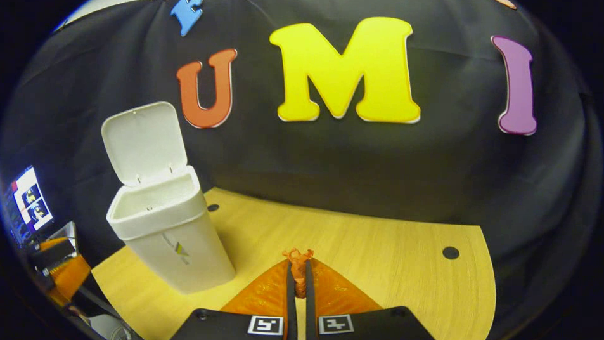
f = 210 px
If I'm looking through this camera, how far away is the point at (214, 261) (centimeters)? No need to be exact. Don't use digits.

thirty-five centimetres

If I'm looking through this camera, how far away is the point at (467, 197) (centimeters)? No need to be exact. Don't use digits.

forty-two centimetres

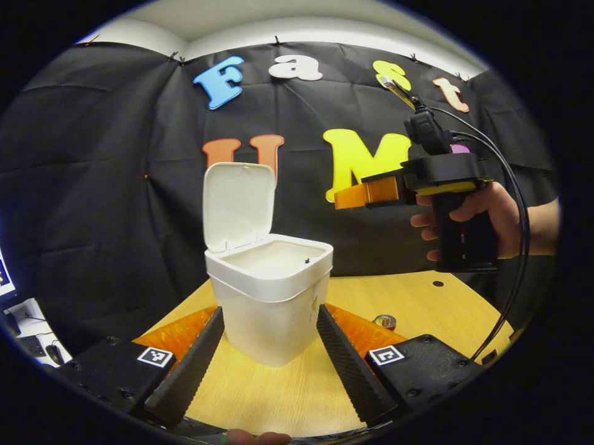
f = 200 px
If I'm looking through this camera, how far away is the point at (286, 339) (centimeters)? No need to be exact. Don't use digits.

thirty-one centimetres

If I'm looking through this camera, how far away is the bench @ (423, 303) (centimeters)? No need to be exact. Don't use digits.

fifty-four centimetres

